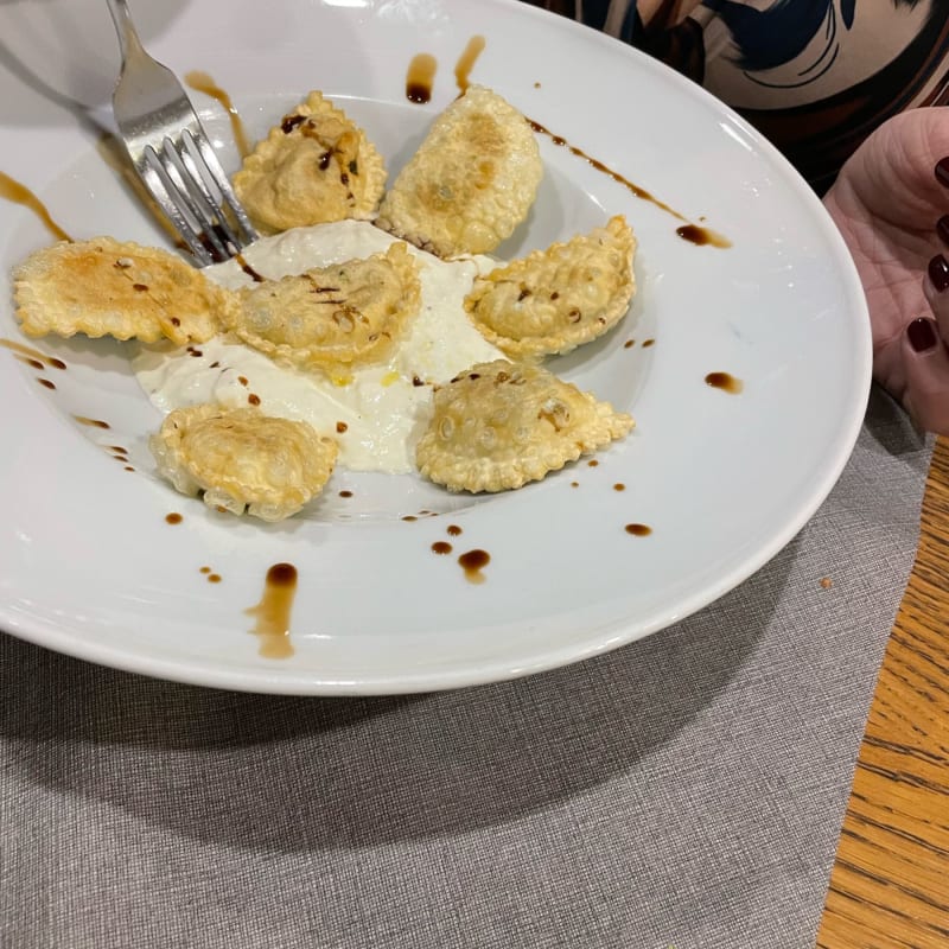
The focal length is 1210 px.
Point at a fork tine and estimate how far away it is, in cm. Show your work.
Pixel: (197, 199)
Opposite edges: (165, 139), (227, 258)
Apparent size = √((227 - 165)² + (258 - 139)²) = 134 px
Physical size ≈ 4.9 cm
Distance = focal length · physical size / apparent size = 1210 · 4.9 / 134 = 44.2 cm
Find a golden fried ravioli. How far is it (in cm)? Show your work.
Pixel: (118, 294)
Opposite edges: (13, 285), (234, 304)
Apparent size = √((234 - 13)² + (304 - 285)²) = 222 px
Physical size ≈ 7.2 cm
Distance = focal length · physical size / apparent size = 1210 · 7.2 / 222 = 39.2 cm
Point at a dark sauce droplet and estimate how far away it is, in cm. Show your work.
Pixel: (274, 611)
Opposite edges: (272, 658), (278, 564)
Apparent size = √((278 - 272)² + (658 - 564)²) = 94 px
Physical size ≈ 2.5 cm
Distance = focal length · physical size / apparent size = 1210 · 2.5 / 94 = 32.2 cm
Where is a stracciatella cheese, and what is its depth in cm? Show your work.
Pixel: (314, 395)
Opposite edges: (133, 367), (496, 349)
Apparent size = √((496 - 133)² + (367 - 349)²) = 363 px
Physical size ≈ 12.4 cm
Distance = focal length · physical size / apparent size = 1210 · 12.4 / 363 = 41.3 cm
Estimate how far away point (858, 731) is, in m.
0.357
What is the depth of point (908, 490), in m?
0.414
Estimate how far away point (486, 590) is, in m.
0.328
